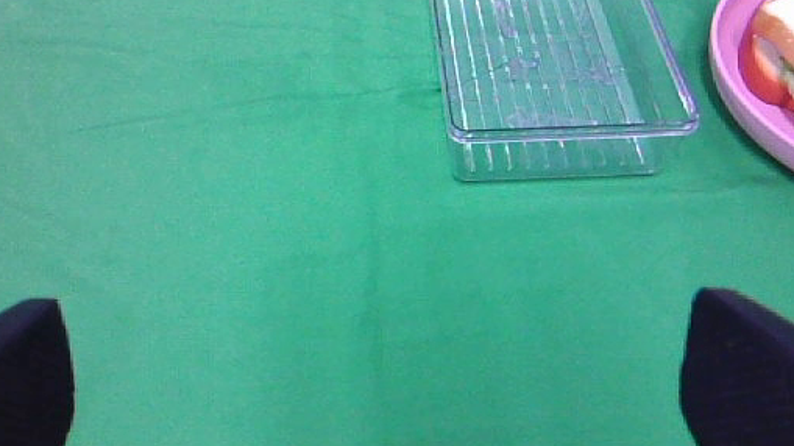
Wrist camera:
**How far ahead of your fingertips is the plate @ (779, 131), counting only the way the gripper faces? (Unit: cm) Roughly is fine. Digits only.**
31

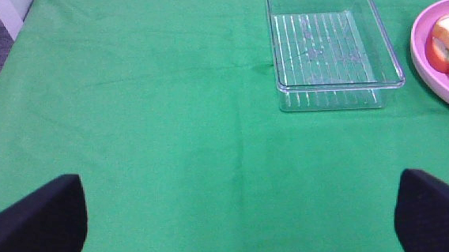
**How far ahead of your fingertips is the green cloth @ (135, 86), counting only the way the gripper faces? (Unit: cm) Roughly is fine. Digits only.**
35

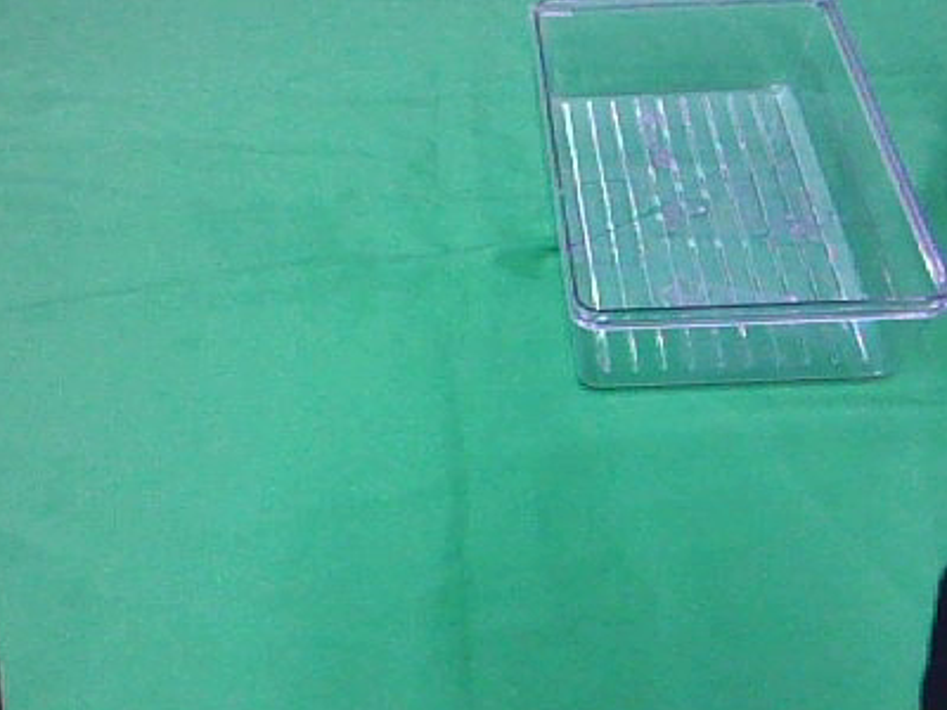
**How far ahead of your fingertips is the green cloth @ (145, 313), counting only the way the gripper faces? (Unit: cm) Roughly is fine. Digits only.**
35

